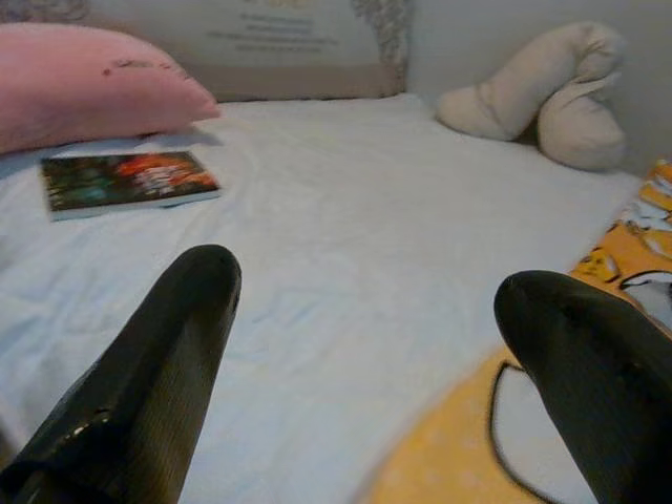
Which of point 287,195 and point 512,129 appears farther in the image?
point 512,129

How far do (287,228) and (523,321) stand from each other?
1.467 feet

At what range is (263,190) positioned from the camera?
0.604m

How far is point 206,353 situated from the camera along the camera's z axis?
81 mm

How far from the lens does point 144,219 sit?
19.29 inches

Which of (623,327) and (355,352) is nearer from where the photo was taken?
(623,327)

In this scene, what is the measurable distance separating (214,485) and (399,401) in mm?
143

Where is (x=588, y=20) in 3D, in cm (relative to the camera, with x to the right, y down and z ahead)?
(60.4, -54.6, 100.1)

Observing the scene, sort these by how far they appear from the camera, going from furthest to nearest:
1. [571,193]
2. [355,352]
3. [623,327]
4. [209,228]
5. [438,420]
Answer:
[571,193], [209,228], [355,352], [438,420], [623,327]

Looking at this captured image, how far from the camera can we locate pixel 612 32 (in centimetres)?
92.9

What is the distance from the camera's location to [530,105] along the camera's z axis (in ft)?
3.357

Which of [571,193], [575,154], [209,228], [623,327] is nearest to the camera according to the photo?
[623,327]

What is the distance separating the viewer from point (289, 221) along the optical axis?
541 millimetres

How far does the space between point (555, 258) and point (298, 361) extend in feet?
1.300

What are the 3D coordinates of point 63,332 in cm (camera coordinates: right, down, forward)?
(-22.7, 6.9, 35.3)

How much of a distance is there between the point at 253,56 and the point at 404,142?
38.8 cm

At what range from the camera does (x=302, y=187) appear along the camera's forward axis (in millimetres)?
634

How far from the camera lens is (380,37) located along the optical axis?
1229 millimetres

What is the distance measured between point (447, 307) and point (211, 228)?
281 mm

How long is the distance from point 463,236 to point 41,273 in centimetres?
49.1

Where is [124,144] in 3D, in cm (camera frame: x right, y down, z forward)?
(-32.2, -16.1, 64.5)

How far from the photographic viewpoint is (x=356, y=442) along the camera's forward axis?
0.958ft

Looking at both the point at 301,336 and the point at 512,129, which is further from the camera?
the point at 512,129
